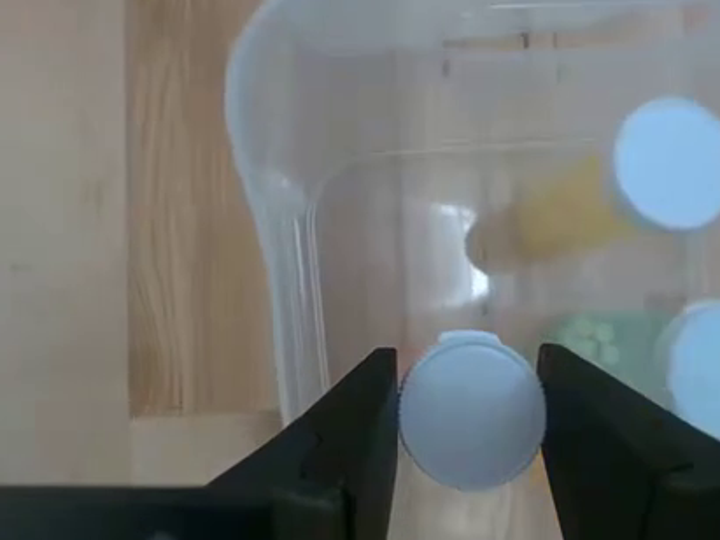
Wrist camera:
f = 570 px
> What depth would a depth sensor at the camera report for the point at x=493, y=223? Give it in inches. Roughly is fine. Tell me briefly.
7 inches, roughly.
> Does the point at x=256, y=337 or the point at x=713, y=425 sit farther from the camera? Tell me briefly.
The point at x=256, y=337, it's more distant.
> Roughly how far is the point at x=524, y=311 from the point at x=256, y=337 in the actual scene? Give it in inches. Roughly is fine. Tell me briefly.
My estimate is 3 inches.
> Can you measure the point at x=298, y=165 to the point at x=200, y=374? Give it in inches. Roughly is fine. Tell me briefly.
My estimate is 3 inches.
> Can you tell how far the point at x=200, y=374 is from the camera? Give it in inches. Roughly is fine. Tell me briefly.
Maybe 7 inches.
